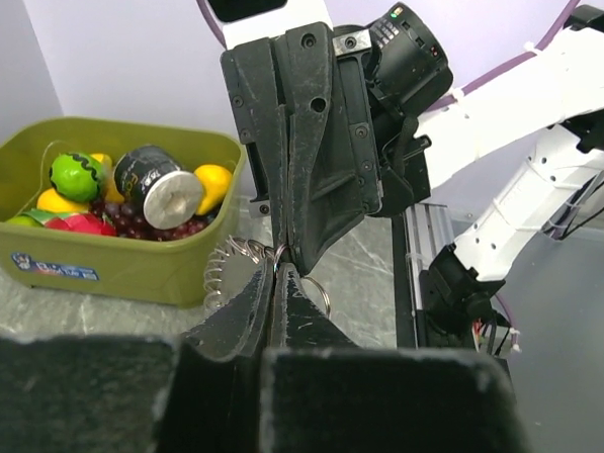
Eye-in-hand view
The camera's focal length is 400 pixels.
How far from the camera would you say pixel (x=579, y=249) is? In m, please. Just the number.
0.773
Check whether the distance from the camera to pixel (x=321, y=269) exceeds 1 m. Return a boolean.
False
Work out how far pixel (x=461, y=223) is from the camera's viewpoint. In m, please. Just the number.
0.802
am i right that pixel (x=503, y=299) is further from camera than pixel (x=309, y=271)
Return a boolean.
True
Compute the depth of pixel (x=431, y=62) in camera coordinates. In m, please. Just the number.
0.269
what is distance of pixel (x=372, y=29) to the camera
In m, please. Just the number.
0.271
